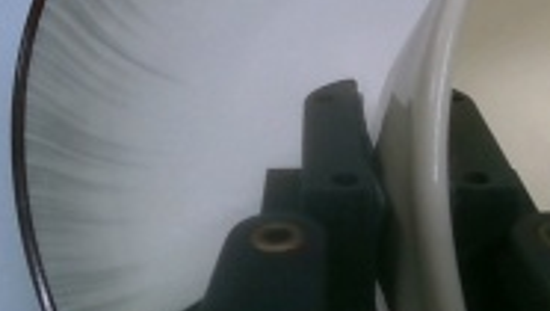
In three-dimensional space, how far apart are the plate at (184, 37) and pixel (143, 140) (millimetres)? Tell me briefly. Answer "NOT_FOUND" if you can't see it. Roughly 26 millimeters in a straight line.
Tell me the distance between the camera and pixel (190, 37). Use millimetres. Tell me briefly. Around 141 millimeters.
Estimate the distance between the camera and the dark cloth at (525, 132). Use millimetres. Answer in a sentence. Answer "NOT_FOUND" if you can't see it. NOT_FOUND
